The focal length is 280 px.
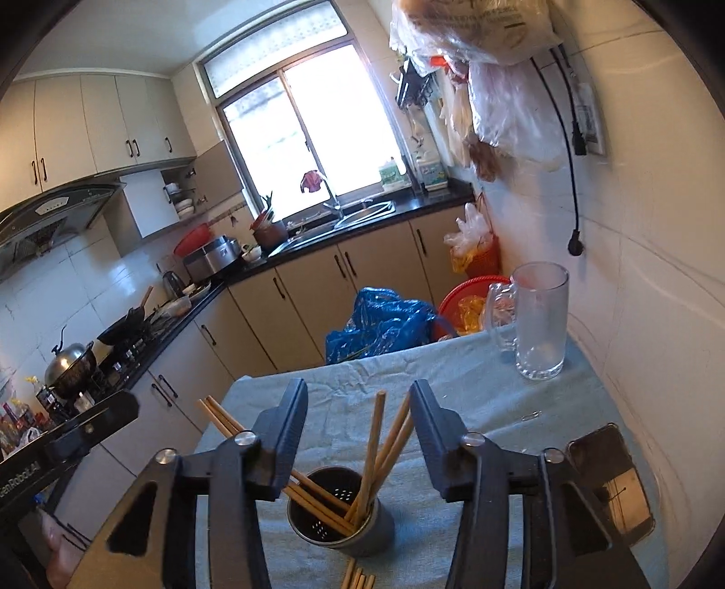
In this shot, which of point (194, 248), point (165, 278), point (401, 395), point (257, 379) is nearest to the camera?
point (401, 395)

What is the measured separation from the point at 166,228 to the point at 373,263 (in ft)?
4.309

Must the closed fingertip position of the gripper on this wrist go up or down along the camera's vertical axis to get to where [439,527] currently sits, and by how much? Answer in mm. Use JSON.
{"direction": "down", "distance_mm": 194}

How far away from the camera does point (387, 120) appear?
150.7 cm

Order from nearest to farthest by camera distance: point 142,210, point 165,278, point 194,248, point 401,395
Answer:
point 401,395 → point 142,210 → point 165,278 → point 194,248

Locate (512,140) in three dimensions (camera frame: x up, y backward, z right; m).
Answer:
(0.321, -0.386, 0.289)

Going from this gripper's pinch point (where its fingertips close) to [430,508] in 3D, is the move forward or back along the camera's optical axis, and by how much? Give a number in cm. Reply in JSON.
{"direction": "forward", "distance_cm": 12.0}

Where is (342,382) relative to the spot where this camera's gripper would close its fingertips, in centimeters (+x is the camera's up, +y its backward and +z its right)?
(-9.0, -36.7, -2.8)

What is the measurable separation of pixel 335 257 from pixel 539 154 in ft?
3.636

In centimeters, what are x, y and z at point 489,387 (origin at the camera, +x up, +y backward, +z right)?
(-10.9, -36.5, 19.4)

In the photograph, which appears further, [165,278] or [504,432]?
[165,278]

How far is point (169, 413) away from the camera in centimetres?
92.7

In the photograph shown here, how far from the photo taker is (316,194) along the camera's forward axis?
1.831 meters

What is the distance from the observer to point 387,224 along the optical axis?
127.0 centimetres

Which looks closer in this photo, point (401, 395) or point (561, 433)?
point (561, 433)

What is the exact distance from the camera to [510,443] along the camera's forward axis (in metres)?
0.277

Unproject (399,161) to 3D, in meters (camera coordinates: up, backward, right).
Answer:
(0.980, -1.594, 0.276)

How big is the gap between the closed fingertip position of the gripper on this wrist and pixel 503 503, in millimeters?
88

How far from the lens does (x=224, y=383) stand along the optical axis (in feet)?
4.337

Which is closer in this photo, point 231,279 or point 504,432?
point 504,432

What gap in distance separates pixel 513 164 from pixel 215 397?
1551 mm

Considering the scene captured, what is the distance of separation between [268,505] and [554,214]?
789 mm

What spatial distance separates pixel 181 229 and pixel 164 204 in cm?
47.7

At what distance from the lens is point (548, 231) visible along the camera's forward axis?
55.3 centimetres

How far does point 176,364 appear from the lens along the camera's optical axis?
3.436 feet

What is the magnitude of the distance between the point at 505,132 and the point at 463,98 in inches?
11.92

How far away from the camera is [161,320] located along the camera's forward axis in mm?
1264
